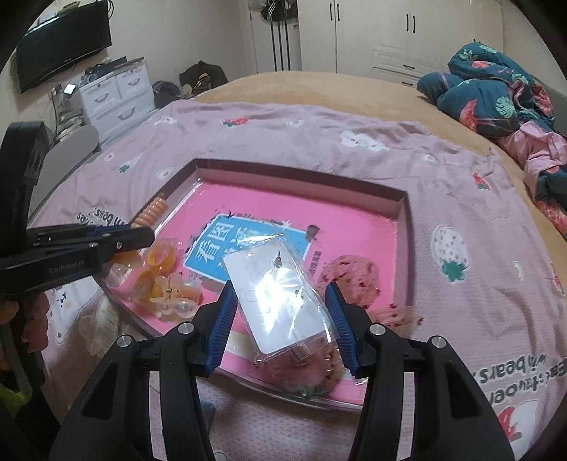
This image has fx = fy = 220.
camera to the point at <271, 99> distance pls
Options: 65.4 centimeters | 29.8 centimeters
65.4 centimeters

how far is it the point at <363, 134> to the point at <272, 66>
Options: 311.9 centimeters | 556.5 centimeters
311.9 centimeters

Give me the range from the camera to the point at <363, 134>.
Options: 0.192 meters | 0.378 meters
0.378 meters

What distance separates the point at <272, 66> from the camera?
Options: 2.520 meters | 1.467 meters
2.520 meters

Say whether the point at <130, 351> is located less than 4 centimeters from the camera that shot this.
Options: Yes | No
No

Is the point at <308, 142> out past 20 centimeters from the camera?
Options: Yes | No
Yes

